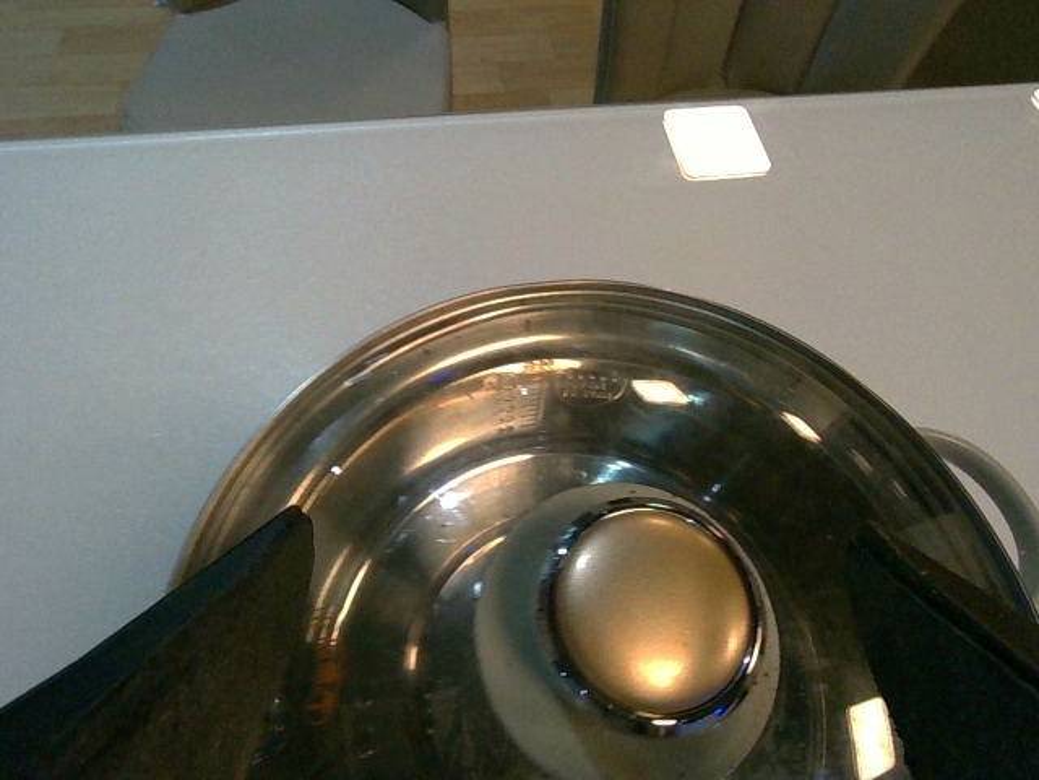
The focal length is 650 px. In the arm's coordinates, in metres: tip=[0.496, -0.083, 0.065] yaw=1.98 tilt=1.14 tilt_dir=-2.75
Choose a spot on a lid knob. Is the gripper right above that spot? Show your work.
Lid knob: pixel (653, 610)
Where the gripper would land: (554, 601)
Offset right in the image ≈ 0.019 m
Offset up in the image ≈ -0.002 m
Image right, in the arm's axes = (cos(yaw), sin(yaw)) = (cos(1.98), sin(1.98)) = (-0.398, 0.917)
Image up, in the arm's axes = (-sin(yaw), cos(yaw)) = (-0.917, -0.398)
Move = offset right × image right + offset up × image up = 0.019 × (-0.398, 0.917) + (-0.002) × (-0.917, -0.398) = (-0.006, 0.018) m
Goal = tip + move = (0.496, -0.083) + (-0.006, 0.018) = (0.490, -0.065) m
Distance to move = √((-0.006)² + 0.018²) = 0.019 m
Lined up (within 0.02 m)? 0.019 < 0.02, so yes
